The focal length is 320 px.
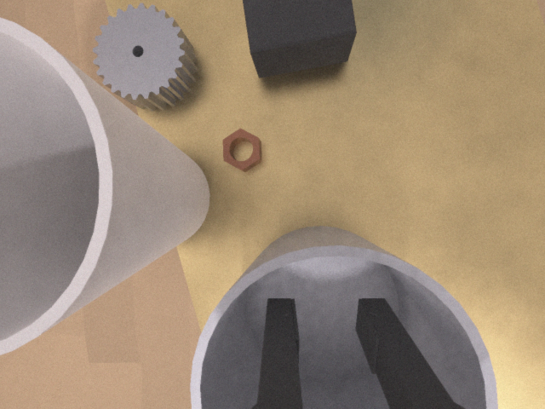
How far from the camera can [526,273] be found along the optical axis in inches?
6.40

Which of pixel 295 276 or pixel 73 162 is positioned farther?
pixel 295 276

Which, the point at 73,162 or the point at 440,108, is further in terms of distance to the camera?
the point at 440,108

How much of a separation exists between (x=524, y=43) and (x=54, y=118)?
22.1 centimetres

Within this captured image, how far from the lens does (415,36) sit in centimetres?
16.8

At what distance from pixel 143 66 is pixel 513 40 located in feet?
0.624

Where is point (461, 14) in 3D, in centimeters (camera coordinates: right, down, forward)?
(9.8, -9.9, 16.6)

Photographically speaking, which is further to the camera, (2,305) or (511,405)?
(511,405)

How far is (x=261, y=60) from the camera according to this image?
0.508 ft

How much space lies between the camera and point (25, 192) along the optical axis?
127mm

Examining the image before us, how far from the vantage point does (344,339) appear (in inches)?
6.58

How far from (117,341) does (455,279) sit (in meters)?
0.191

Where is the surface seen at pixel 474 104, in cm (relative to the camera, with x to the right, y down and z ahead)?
(10.5, -5.2, 16.5)

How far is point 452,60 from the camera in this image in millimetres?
166

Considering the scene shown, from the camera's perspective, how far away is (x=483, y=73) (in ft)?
0.540

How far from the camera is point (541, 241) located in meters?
0.162

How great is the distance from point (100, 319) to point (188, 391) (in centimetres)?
6.6
